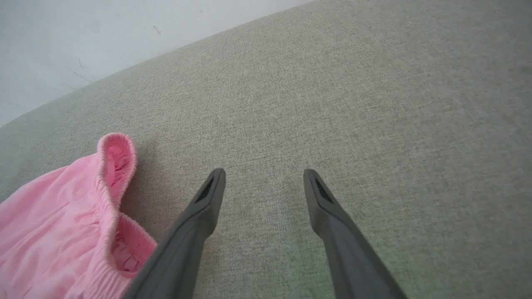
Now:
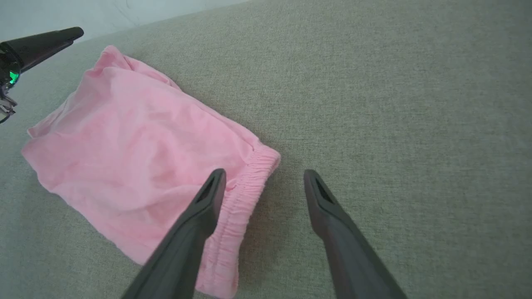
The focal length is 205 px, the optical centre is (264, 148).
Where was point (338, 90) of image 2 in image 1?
[291, 101]
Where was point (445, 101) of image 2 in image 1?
[395, 89]
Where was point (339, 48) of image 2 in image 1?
[285, 63]
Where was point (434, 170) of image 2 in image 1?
[404, 158]
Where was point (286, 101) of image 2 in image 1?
[241, 122]
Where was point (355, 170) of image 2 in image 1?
[325, 177]
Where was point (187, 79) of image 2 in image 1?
[139, 122]
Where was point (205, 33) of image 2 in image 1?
[155, 76]
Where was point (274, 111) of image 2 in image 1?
[231, 134]
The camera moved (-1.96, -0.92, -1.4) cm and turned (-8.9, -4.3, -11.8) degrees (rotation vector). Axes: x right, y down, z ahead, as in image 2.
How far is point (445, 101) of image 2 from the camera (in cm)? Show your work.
Match in image 1: (395, 89)
Lens distortion: too large to triangulate
Estimated depth ~ 16.2 cm
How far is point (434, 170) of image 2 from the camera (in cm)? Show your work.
Match in image 1: (404, 158)
Lens distortion: small
With the camera's turn undone = (404, 158) rotated by (8.9, 4.3, 11.8) degrees = (425, 158)
Shift in y = 158 - 170 = -12 px
Pixels from centre = 158 - 148 = 10 px
Depth = (focal length * move down - pixels from centre * move ahead) / shift = (205 * (-0.92) - 10 * (-1.4)) / (-12) = (-188.6 - (-14)) / (-12) = -174.6 / (-12) = 14.5 cm
